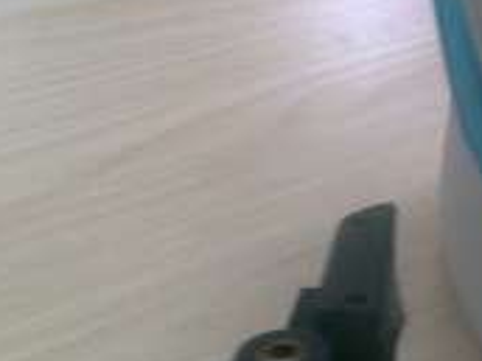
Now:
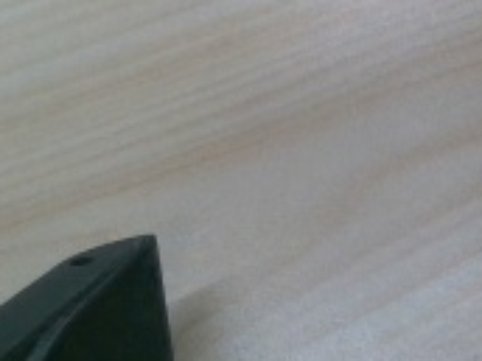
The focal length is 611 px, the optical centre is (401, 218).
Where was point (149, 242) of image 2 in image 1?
on the gripper
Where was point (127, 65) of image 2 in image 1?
out of view
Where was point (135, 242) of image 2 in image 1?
on the gripper
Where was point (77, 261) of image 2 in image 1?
on the gripper
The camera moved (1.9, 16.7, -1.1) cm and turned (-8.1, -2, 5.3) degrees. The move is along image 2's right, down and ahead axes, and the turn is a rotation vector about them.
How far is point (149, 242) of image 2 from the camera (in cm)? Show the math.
Same point in image 1: it moves with the camera, so can't triangulate
Estimated depth ≈ 8.4 cm
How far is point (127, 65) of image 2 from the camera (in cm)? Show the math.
Same point in image 1: out of view, so can't triangulate
Estimated depth ≈ 13.3 cm
